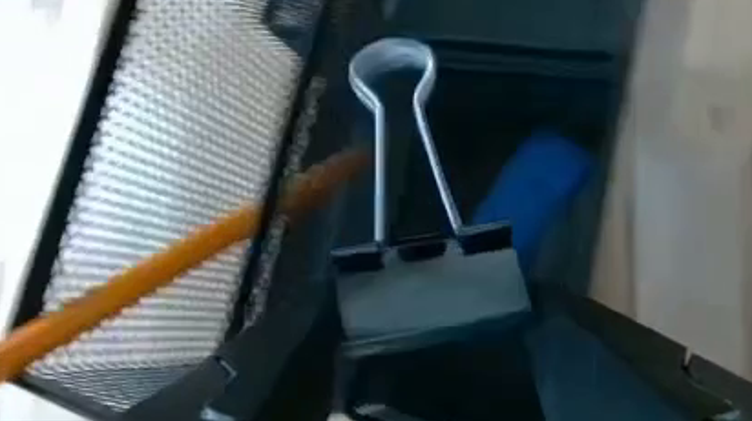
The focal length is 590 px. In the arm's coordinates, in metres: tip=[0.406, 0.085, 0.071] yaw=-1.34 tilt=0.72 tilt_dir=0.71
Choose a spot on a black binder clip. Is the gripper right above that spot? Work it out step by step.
Black binder clip: pixel (426, 292)
Going straight down, the gripper lands at: (443, 310)
Gap right in the image ≈ 0.000 m
Gap up in the image ≈ 0.002 m
Image right, in the arm's axes = (cos(yaw), sin(yaw)) = (cos(-1.34), sin(-1.34)) = (0.229, -0.973)
Image up, in the arm's axes = (-sin(yaw), cos(yaw)) = (0.973, 0.229)
Move = gap right × image right + gap up × image up = 0.000 × (0.229, -0.973) + 0.002 × (0.973, 0.229) = (0.002, 0.000) m
Target = tip + move = (0.406, 0.085) + (0.002, 0.000) = (0.408, 0.085) m
Length of the move = √(0.002² + 0.000²) = 0.002 m
Lined up (within 0.02 m)? 0.002 < 0.02, so yes
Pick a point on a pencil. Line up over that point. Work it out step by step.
Pencil: pixel (114, 303)
Going straight down, the gripper lands at: (443, 310)
Gap right in the image ≈ -0.063 m
Gap up in the image ≈ 0.003 m
Image right, in the arm's axes = (cos(yaw), sin(yaw)) = (cos(-1.34), sin(-1.34)) = (0.229, -0.973)
Image up, in the arm's axes = (-sin(yaw), cos(yaw)) = (0.973, 0.229)
Move = gap right × image right + gap up × image up = -0.063 × (0.229, -0.973) + 0.003 × (0.973, 0.229) = (-0.012, 0.062) m
Target = tip + move = (0.406, 0.085) + (-0.012, 0.062) = (0.394, 0.147) m
Length of the move = √((-0.012)² + 0.062²) = 0.063 m
Lined up already (within 0.02 m)? 0.063 ≥ 0.02, so no
